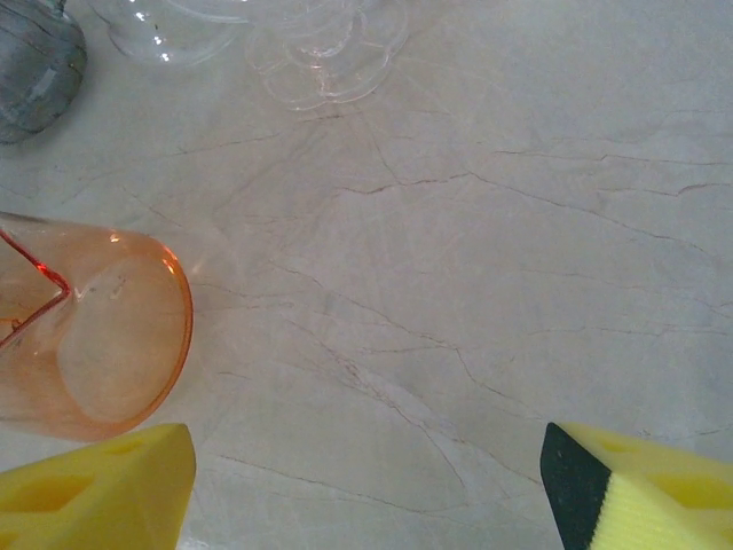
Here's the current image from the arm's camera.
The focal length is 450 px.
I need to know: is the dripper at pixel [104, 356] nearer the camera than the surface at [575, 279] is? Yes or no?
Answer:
no
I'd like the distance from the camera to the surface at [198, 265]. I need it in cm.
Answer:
Its depth is about 24.6 centimeters.
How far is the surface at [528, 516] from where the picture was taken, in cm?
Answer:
That's 17.5 centimeters.
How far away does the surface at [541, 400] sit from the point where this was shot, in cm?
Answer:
The surface at [541, 400] sits about 18.6 centimeters away.
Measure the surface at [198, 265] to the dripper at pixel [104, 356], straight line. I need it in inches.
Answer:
They're about 2.8 inches apart.
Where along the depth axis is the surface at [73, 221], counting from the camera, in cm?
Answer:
Somewhere near 27.8 centimeters.
